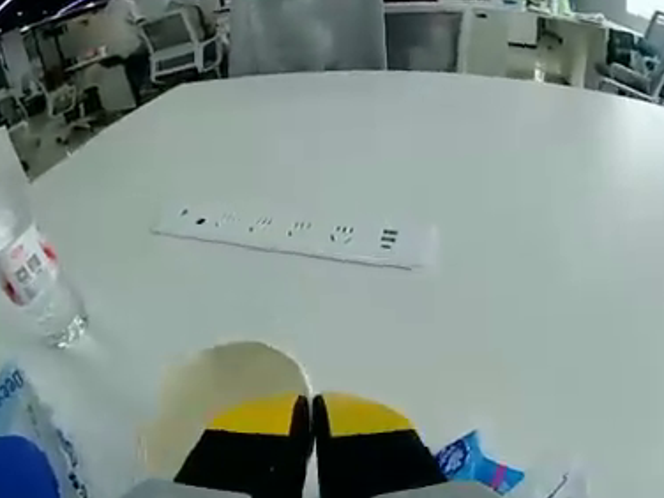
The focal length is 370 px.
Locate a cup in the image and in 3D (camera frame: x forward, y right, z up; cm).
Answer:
(219, 394), at (15.0, -4.8, -6.4)

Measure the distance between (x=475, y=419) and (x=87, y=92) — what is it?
457.5cm

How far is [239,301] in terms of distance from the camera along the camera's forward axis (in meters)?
0.301

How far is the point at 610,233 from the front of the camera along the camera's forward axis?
1.027 ft

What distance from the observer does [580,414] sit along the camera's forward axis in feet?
0.625

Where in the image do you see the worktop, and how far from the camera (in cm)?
[553, 239], 31.8 cm

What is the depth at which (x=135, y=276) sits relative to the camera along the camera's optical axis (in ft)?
1.096

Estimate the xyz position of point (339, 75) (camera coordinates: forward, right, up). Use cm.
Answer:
(81.2, 2.4, 40.7)

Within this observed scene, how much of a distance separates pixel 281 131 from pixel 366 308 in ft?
1.245

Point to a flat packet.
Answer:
(20,490)

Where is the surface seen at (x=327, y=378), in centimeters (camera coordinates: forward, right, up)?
(24.0, -0.2, -8.7)

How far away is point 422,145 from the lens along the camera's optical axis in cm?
48.1

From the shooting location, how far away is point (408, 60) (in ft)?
3.460

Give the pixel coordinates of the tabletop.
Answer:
(626,274)

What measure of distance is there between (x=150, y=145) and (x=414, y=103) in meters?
0.482

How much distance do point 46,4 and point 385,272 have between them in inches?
237.64

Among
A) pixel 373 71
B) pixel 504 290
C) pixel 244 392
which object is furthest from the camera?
pixel 373 71

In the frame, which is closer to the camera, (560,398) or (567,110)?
(560,398)

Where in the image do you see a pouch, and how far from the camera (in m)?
[475,470], 0.156 m

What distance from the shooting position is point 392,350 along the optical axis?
25.3cm

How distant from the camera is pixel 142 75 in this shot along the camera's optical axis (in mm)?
2913

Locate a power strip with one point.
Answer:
(294, 235)

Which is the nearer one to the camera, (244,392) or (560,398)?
(244,392)
